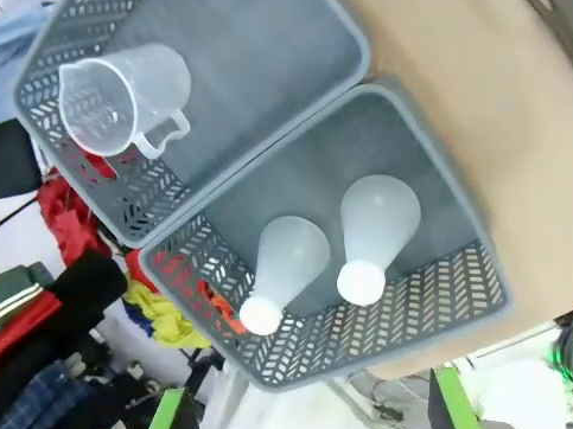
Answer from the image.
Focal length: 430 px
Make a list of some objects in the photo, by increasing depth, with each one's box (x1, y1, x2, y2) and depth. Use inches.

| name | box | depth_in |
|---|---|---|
| white translucent bottle | [337, 175, 421, 306] | 15.0 |
| gray plastic basket | [142, 81, 509, 390] | 16.4 |
| clear plastic measuring cup | [59, 44, 191, 159] | 16.5 |
| white translucent bottle | [240, 216, 330, 335] | 17.7 |
| red cloth | [37, 169, 112, 265] | 62.4 |
| red cloth | [126, 249, 159, 294] | 66.1 |
| yellow cloth | [123, 277, 211, 348] | 66.8 |

